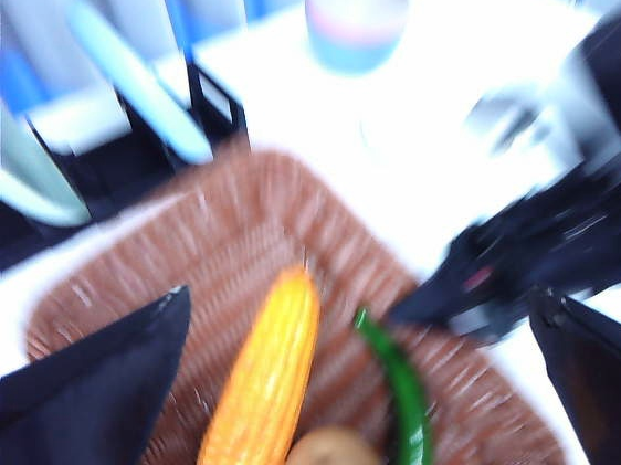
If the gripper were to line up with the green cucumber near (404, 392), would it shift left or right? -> Right.
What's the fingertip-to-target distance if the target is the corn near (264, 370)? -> 0.184 metres.
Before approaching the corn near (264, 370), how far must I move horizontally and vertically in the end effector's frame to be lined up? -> Left: 0.056 metres, then down: 0.123 metres.
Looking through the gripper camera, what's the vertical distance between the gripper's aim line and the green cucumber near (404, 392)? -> Down: 0.176 metres.
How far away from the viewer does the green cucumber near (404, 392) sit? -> 0.349 metres.
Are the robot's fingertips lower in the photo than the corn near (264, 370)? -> No.
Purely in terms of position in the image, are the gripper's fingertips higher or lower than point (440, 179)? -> Lower.
